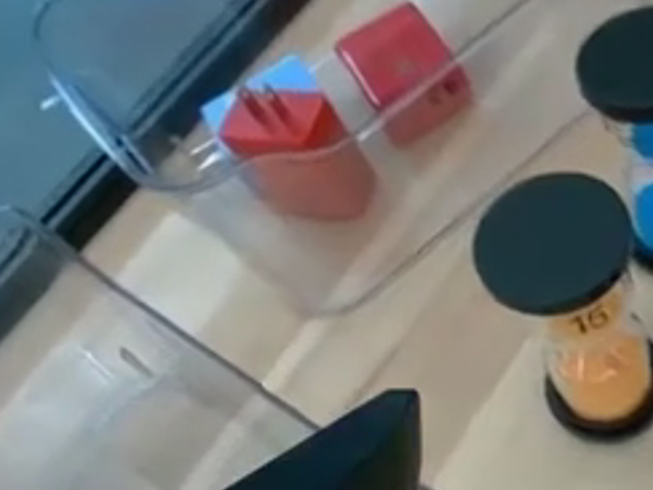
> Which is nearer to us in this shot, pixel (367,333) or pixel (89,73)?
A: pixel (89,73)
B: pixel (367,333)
B: pixel (367,333)
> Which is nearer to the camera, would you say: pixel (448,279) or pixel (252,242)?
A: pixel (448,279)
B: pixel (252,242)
A: pixel (448,279)
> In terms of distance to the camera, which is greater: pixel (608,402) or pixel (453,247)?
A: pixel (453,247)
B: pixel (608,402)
A: pixel (453,247)
